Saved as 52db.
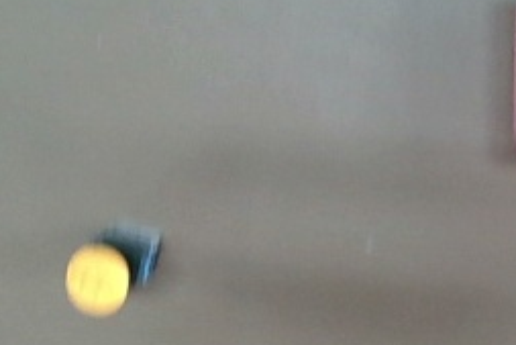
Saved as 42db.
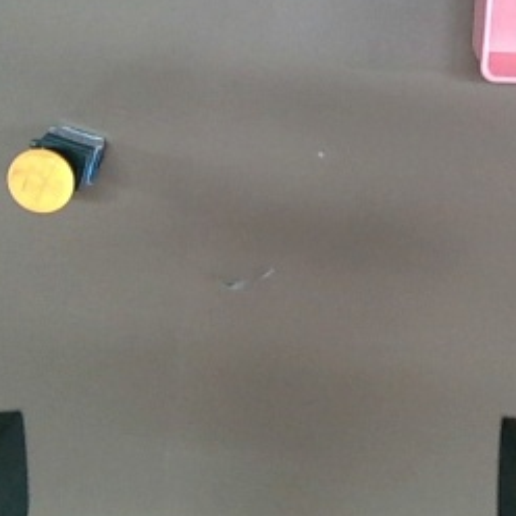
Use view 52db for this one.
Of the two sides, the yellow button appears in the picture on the left.
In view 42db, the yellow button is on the left.
